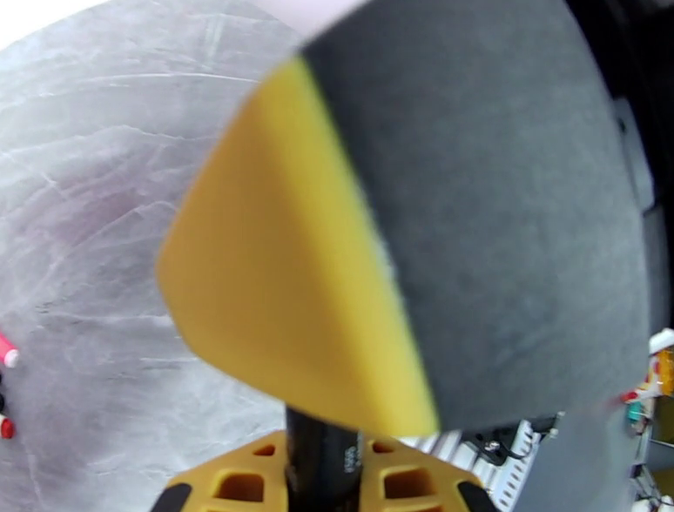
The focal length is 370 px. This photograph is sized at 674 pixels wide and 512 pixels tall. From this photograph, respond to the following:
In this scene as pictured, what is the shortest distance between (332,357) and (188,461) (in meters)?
0.237

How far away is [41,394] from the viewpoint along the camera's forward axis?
17.1 cm

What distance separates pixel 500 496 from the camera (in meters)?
0.279

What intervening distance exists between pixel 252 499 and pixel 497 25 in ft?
0.322

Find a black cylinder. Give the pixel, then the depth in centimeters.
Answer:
(322, 451), 5.5 centimeters

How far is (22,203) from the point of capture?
0.218 meters

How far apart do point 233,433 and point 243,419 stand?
13mm

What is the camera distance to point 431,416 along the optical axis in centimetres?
2.9

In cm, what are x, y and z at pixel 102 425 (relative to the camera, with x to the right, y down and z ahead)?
(-15.8, 11.4, 18.5)

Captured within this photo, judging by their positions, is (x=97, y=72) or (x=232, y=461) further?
(x=97, y=72)

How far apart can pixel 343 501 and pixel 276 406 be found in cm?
20.2

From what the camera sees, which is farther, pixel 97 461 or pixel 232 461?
pixel 97 461

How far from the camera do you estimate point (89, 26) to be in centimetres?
33.6

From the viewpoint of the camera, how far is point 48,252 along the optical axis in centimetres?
21.6

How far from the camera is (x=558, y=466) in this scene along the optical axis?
1.080 ft

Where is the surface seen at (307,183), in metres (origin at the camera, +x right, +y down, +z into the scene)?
(-0.002, -0.005, 0.026)

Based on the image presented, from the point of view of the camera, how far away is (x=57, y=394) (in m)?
0.178
